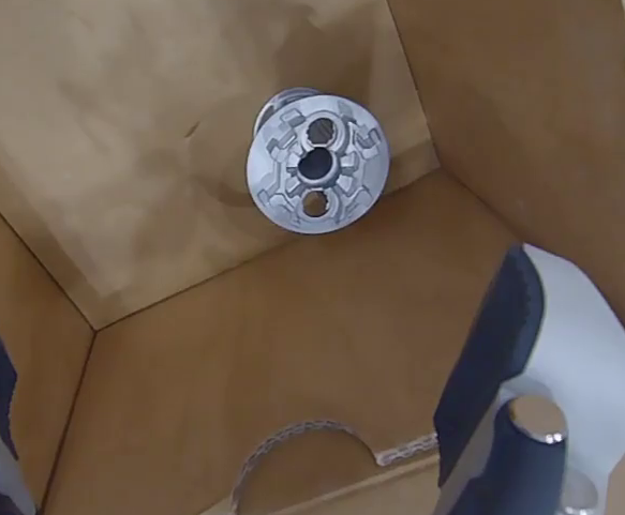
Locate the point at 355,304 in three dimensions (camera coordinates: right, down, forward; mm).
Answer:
(18, 23, 230)

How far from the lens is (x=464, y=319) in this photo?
19.8 centimetres

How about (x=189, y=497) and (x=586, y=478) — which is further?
(x=189, y=497)

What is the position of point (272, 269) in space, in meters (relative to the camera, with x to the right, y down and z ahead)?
(-0.021, 0.009, 0.276)

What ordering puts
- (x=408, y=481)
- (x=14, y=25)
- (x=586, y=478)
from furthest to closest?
(x=14, y=25)
(x=408, y=481)
(x=586, y=478)

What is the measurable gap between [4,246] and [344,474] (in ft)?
0.65

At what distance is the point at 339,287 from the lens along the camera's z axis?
0.795 feet

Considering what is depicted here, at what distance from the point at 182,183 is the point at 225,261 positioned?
5.2cm

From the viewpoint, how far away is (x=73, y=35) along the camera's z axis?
0.718 ft

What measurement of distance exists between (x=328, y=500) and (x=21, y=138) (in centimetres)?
21.1

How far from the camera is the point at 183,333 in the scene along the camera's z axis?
26.5 centimetres

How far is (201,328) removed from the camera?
26.2 cm

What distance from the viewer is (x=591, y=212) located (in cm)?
15.4

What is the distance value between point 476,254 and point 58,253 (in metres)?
0.21

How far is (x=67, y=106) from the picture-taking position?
0.769ft

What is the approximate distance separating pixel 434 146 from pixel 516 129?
0.10 m

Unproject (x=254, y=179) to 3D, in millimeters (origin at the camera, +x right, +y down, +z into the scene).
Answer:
(-24, -30, 213)

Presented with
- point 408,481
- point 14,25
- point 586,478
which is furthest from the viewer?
point 14,25

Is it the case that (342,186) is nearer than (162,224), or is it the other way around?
(342,186)

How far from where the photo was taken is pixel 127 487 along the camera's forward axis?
199 millimetres

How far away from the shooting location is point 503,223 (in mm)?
231

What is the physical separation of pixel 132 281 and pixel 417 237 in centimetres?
15.8

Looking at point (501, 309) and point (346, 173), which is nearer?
point (501, 309)
